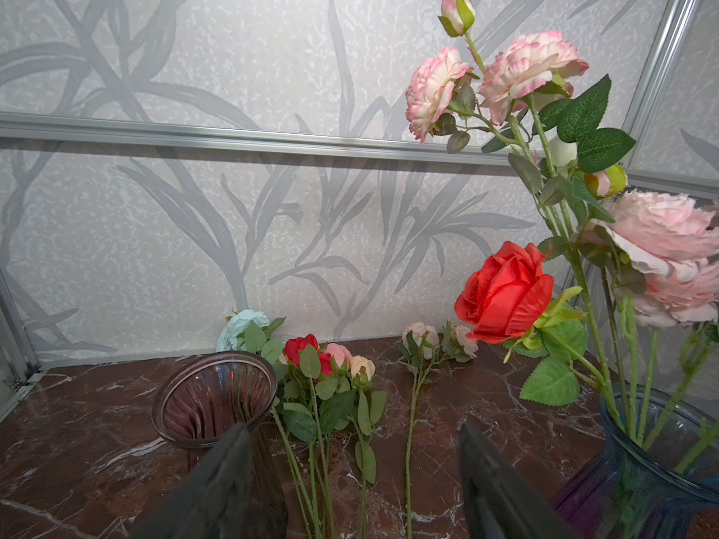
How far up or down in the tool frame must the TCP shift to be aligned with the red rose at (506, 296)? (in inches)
1.0 inches down

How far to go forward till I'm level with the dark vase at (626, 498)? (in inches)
3.3 inches

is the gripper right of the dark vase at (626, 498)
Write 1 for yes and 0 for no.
0

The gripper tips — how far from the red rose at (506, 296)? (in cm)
16.4 centimetres

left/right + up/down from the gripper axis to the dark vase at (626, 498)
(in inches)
9.2 inches right, 7.5 inches down

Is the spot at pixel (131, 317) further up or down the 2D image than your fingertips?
up

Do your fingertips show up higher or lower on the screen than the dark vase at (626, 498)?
higher

